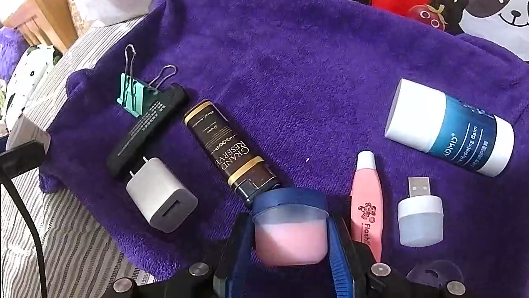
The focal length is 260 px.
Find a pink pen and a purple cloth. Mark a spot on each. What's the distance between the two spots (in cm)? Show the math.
Pink pen: at (366, 189), depth ~ 12.1 cm
Purple cloth: at (305, 72), depth ~ 17.4 cm
Offset in the image plane ~ 7.9 cm
Depth offset = 17.4 - 12.1 = 5.3 cm
Straight-line distance = sqrt(offset in the image plane**2 + depth offset**2) = sqrt(7.9**2 + 5.3**2) = 9.5 cm
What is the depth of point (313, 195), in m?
0.114
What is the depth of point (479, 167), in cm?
11.4
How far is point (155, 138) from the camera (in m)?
0.157
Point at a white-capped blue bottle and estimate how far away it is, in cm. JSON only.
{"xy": [426, 119], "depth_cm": 11.4}
